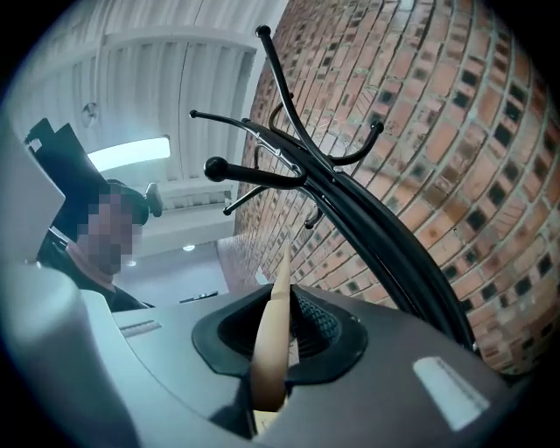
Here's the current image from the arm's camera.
Say whether pixel [181, 150] is located less than 600 millimeters from the camera that shot this. Reply YES or NO.
Answer:
NO
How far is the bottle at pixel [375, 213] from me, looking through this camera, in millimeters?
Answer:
There isn't a bottle in this view.
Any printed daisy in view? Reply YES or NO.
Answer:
NO
